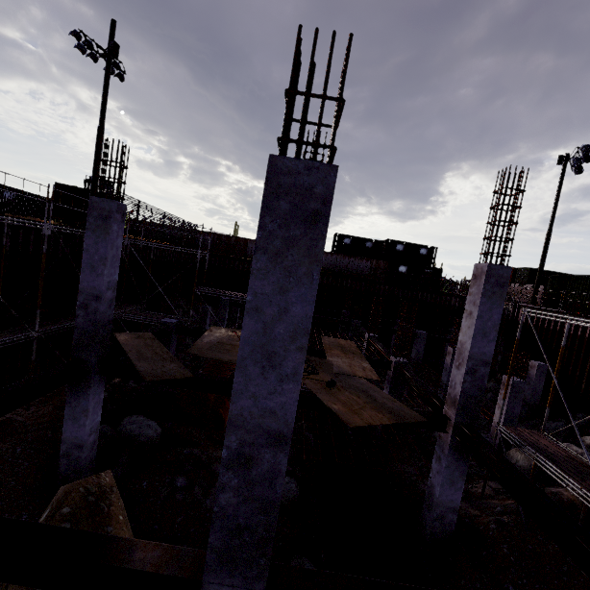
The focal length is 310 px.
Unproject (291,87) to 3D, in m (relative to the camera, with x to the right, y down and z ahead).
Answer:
(-0.03, -1.78, 2.63)

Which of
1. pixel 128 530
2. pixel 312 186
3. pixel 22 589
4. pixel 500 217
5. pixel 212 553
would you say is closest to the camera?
pixel 312 186

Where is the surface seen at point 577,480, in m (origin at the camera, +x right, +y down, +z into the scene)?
(7.01, 4.62, 7.69)

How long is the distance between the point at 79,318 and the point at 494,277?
1051cm

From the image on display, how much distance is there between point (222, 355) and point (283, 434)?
7.49 metres

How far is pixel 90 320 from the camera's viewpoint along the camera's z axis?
25.8ft

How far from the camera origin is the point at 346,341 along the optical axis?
50.6 ft

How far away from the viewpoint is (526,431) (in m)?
10.2

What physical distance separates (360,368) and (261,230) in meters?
9.51

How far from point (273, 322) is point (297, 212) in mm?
981

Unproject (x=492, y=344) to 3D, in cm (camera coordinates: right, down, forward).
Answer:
(498, 125, 777)

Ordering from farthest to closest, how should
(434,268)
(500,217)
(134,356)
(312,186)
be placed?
(434,268) → (134,356) → (500,217) → (312,186)

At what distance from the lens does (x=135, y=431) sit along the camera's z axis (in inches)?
417

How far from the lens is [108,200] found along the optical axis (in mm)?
7594

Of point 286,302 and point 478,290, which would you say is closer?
point 286,302

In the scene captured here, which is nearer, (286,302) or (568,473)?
(286,302)

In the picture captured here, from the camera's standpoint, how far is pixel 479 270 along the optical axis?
7944 mm

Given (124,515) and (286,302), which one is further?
(124,515)

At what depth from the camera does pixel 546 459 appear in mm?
8325

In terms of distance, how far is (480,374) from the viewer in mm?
7837

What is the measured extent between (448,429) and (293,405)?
7.19 metres

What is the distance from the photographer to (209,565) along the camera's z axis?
9.65ft

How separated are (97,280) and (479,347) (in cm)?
979
